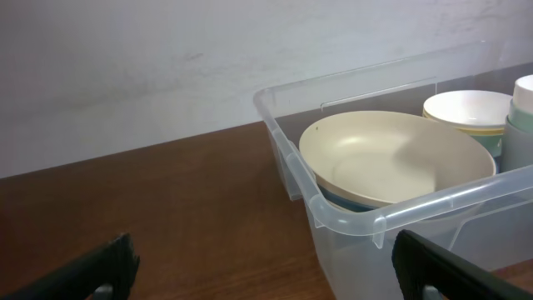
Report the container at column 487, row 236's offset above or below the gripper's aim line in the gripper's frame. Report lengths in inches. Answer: 2.9 inches down
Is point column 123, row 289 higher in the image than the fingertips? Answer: No
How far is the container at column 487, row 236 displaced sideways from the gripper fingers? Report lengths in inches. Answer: 6.5 inches to the right
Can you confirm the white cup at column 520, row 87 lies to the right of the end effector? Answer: Yes
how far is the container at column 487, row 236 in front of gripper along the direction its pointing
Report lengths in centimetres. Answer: Around 8.2 centimetres
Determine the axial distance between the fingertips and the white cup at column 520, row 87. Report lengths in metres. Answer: Around 0.196 metres
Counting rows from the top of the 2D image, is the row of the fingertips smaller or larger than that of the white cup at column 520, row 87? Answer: Larger
